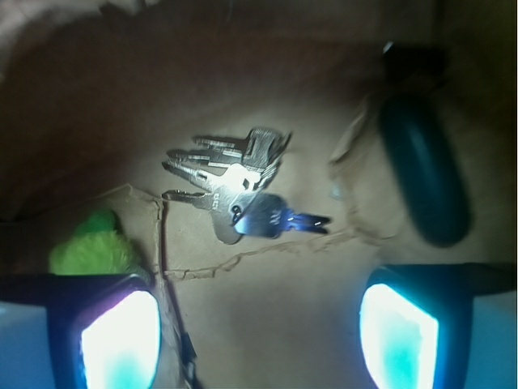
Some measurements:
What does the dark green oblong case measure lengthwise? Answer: 7.4 cm.
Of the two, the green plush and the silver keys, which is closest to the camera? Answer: The green plush.
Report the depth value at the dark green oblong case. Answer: 11.5 cm.
